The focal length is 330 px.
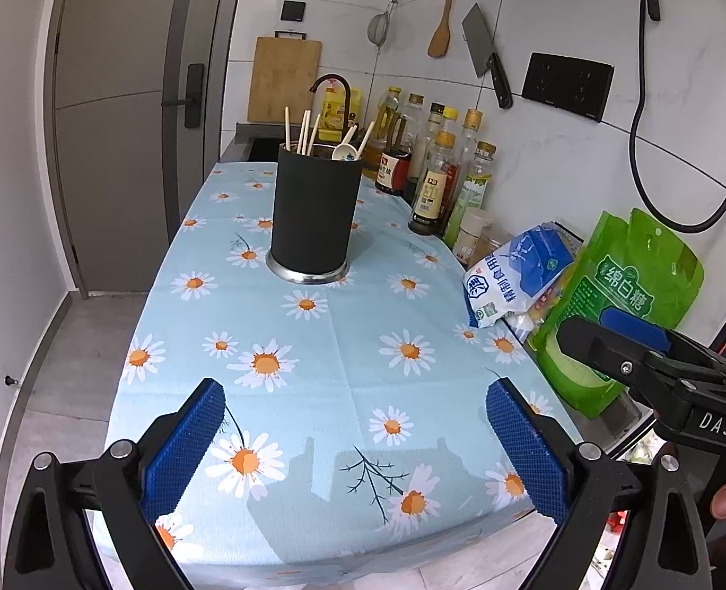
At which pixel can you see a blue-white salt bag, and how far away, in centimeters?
[516, 271], 41.7 centimeters

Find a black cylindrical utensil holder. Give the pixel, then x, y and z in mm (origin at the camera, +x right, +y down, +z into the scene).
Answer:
[315, 213], at (-55, -96, 373)

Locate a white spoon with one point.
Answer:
(344, 150)

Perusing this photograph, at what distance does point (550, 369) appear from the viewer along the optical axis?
0.354 m

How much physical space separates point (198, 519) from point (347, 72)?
4.635 ft

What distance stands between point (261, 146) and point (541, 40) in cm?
104.9

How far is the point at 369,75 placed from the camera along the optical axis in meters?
1.130

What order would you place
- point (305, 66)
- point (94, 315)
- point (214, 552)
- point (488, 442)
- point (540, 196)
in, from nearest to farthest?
1. point (214, 552)
2. point (488, 442)
3. point (540, 196)
4. point (305, 66)
5. point (94, 315)

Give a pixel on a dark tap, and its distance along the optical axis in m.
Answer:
[347,104], 1.055 m

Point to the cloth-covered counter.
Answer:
(335, 361)

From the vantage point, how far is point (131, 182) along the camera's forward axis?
1.141 metres

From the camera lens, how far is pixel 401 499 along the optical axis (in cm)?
21.8

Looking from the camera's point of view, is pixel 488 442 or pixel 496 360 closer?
pixel 488 442

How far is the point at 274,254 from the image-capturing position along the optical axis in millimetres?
428

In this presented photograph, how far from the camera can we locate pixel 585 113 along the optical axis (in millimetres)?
317

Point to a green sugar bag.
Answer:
(617, 303)

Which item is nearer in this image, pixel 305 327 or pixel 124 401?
pixel 124 401

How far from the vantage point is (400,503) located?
0.214m

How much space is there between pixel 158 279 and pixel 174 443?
370 mm

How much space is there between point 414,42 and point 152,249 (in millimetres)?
1447

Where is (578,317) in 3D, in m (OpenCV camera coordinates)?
(0.096, 0.010, 0.123)

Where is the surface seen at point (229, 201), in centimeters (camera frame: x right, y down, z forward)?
(-26.2, -18.3, 58.9)

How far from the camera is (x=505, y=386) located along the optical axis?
0.101m
